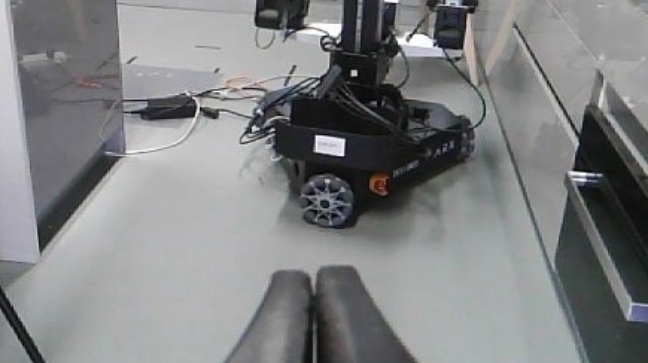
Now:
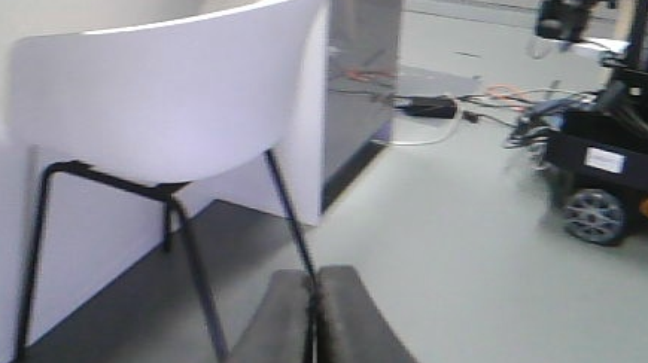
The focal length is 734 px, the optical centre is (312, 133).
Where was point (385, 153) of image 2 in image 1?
[119, 166]
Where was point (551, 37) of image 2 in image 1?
[272, 27]
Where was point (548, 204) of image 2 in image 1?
[287, 194]
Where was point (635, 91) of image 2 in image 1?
[353, 73]
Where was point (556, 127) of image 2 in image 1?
[288, 116]
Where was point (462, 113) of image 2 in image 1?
[201, 111]
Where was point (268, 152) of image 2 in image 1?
out of view
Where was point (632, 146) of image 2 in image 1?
[352, 128]
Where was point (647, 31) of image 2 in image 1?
[357, 14]
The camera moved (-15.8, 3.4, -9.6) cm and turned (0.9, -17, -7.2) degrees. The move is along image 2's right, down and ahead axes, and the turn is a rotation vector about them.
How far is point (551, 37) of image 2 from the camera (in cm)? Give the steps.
In image 1: (272, 27)
Lens distortion: small
With the camera's turn undone = (272, 27) rotated by (-0.9, 17, 7.2) degrees = (506, 45)
Shift in x = 506 − 551 = -45 px
Pixels from centre = 506 − 312 = 194 px
Depth = (focal length × move right − pixels from centre × move ahead) ÷ shift = (734 × (-15.8) − 194 × (-9.6)) ÷ (-45) = (-11597.2 − (-1862.4)) ÷ (-45) = -9734.8 ÷ (-45) = 216.3 cm
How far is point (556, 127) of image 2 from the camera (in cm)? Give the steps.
In image 1: (288, 116)
Lens distortion: small
With the camera's turn undone = (288, 116) rotated by (-0.9, 17, 7.2) degrees = (512, 138)
Shift in x = 512 − 556 = -44 px
Pixels from centre = 512 − 312 = 200 px
Depth = (focal length × move right − pixels from centre × move ahead) ÷ shift = (734 × (-15.8) − 200 × (-9.6)) ÷ (-44) = (-11597.2 − (-1920)) ÷ (-44) = -9677.2 ÷ (-44) = 219.9 cm
